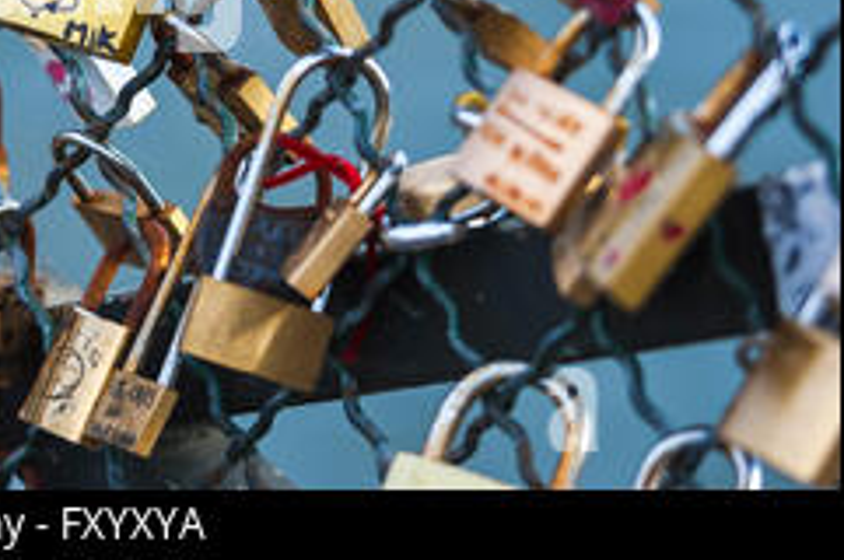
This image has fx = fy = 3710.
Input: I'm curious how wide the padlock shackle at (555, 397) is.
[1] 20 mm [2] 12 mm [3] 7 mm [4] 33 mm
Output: [4] 33 mm
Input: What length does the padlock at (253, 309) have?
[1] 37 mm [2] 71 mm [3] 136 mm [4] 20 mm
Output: [2] 71 mm
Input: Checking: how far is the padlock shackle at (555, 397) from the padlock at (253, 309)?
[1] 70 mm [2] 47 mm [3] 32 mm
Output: [1] 70 mm
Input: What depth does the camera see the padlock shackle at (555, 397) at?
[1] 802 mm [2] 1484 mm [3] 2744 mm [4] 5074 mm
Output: [1] 802 mm
